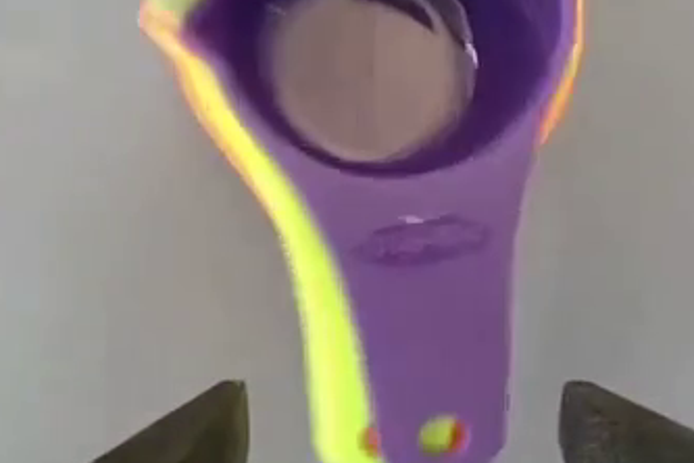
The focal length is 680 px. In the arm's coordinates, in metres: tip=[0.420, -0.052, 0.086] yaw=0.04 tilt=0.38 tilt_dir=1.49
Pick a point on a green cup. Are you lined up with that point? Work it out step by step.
Green cup: at (334, 359)
Where the gripper would land: (385, 387)
Gap right in the picture ~ -0.011 m
Gap up in the picture ~ 0.005 m
Picture right, in the arm's axes = (cos(yaw), sin(yaw)) = (cos(0.04), sin(0.04)) = (0.999, 0.040)
Picture up, in the arm's axes = (-sin(yaw), cos(yaw)) = (-0.040, 0.999)
Move = gap right * picture right + gap up * picture up = -0.011 * (0.999, 0.040) + 0.005 * (-0.040, 0.999) = (-0.011, 0.005) m
Goal = tip + move = (0.420, -0.052) + (-0.011, 0.005) = (0.409, -0.047) m
Length of the move = sqrt((-0.011)**2 + 0.005**2) = 0.012 m
Lined up (within 0.02 m)? 0.012 < 0.02, so yes
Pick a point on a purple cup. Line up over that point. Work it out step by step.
Purple cup: at (372, 55)
Where the gripper would land: (385, 387)
Gap right in the picture ~ 0.002 m
Gap up in the picture ~ 0.090 m
Picture right, in the arm's axes = (cos(yaw), sin(yaw)) = (cos(0.04), sin(0.04)) = (0.999, 0.040)
Picture up, in the arm's axes = (-sin(yaw), cos(yaw)) = (-0.040, 0.999)
Move = gap right * picture right + gap up * picture up = 0.002 * (0.999, 0.040) + 0.090 * (-0.040, 0.999) = (-0.002, 0.090) m
Goal = tip + move = (0.420, -0.052) + (-0.002, 0.090) = (0.418, 0.038) m
Length of the move = sqrt((-0.002)**2 + 0.090**2) = 0.090 m
Lined up before moving (within 0.02 m)? 0.090 >= 0.02, so no
